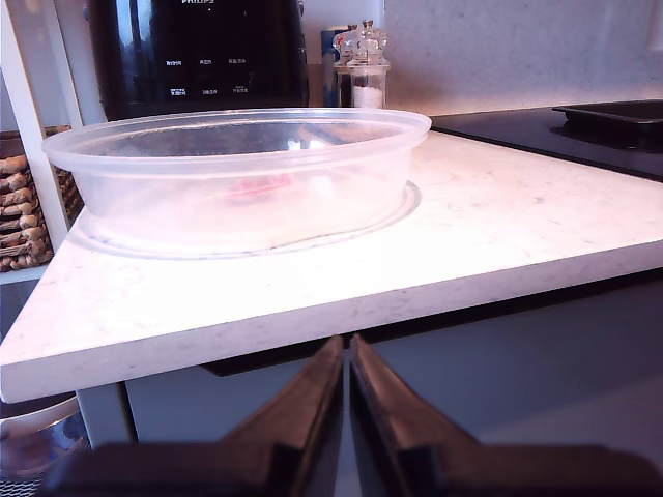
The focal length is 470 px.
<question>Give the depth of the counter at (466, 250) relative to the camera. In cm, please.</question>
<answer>28.8</answer>
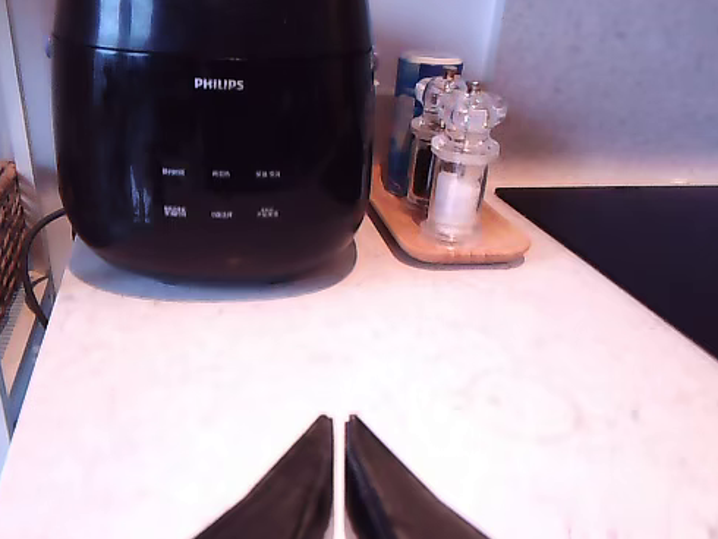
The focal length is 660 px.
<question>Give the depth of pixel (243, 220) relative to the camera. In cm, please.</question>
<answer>44.7</answer>
